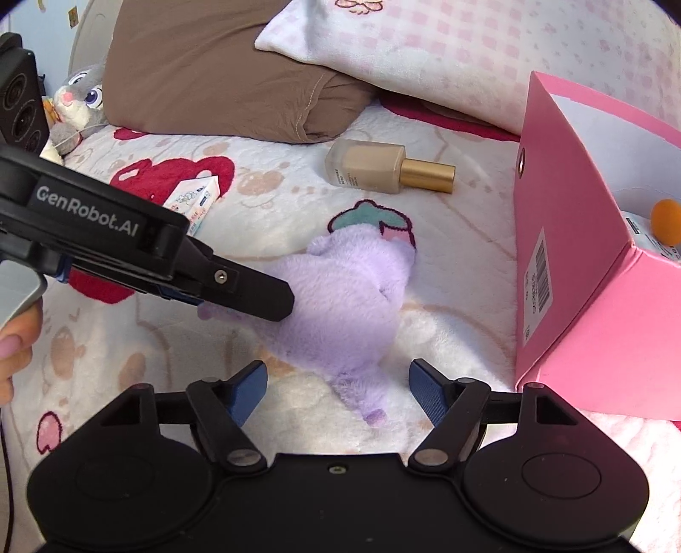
(1) In this picture, how far from the camera is the pink open box seen at (566,255)?
Solution: roughly 0.097 m
(2) Tell me how far into the scene the purple plush toy seen at (341,298) sits, measured from the camera.
Solution: roughly 0.144 m
(3) Find out if the brown pillow seen at (221,68) is farther than 0.5 m from the camera
True or false?
Solution: false
(4) What is the true 3D distance from the pink open box seen at (566,255) to the purple plush toy seen at (341,298)?
Solution: roughly 0.099 m
(5) Range to the foundation bottle seen at (383,168)?
Solution: roughly 0.238 m
(6) Let me check the distance from pixel (258,385) to pixel (196,282).
Solution: roughly 0.048 m
